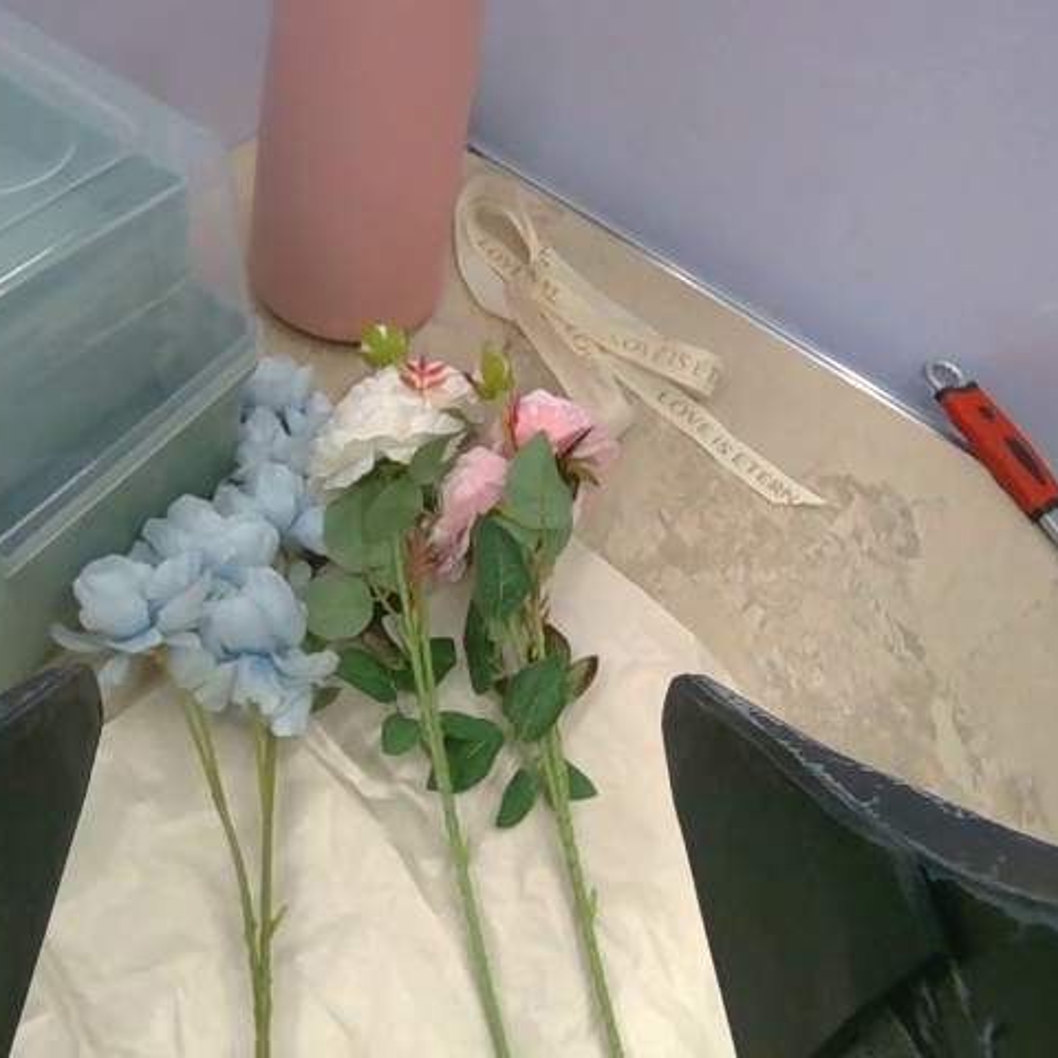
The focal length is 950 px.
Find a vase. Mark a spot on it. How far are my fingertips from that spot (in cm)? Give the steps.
Where the fingertips would meet: at (379, 690), depth ≈ 14.8 cm
Vase: at (371, 60), depth ≈ 44.9 cm
Ahead = object depth − fingertip depth = 44.9 − 14.8 = 30.1 cm
Right of the fingertips ≈ -1.9 cm
Down from the fingertips ≈ -24.9 cm
Straight-line distance = √(ahead² + right² + down²) = √(30.1² + (-1.9)² + (-24.9)²) = 39.1 cm
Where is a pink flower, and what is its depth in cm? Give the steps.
Pixel: (474, 483)
Opposite edges: (437, 556), (491, 453)
Size in pixels = √((491 − 437)² + (556 − 453)²) = 116 px
True size ≈ 6.0 cm
Depth = focal length × true size ÷ size in pixels = 950 × 6.0 ÷ 116 = 49.1 cm
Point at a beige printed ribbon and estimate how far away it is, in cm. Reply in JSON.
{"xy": [605, 353], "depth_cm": 62.3}
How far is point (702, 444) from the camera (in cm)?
60.2
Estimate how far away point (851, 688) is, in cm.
52.0
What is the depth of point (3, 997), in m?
0.11
